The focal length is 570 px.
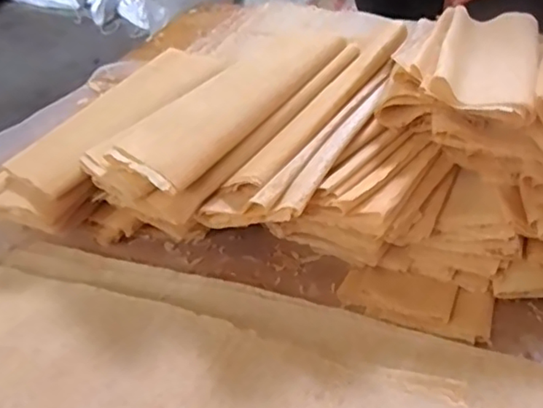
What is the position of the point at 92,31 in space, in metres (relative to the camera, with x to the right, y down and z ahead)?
(-0.645, -0.635, 2.354)

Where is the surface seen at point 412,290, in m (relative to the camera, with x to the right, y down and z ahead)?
(0.136, 0.084, 0.530)

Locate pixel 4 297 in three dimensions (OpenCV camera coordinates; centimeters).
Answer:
(-25.8, 9.6, 61.7)

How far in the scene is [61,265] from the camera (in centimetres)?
65.8

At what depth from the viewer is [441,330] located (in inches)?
19.53

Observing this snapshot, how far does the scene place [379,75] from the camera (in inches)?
23.92

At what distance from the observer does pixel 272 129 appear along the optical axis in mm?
589

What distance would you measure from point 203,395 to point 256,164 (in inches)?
8.80

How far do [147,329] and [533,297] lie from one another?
1.196 ft

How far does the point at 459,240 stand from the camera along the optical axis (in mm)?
532

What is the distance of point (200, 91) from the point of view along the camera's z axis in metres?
0.66

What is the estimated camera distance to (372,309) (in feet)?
1.74

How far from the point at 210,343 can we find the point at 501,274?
28.2cm

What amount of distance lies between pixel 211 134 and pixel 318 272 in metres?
0.17

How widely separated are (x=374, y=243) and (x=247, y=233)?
18.2 centimetres

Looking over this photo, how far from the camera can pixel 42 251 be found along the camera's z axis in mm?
674

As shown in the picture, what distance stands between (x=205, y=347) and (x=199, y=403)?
0.06 meters

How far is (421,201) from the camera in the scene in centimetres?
52.4
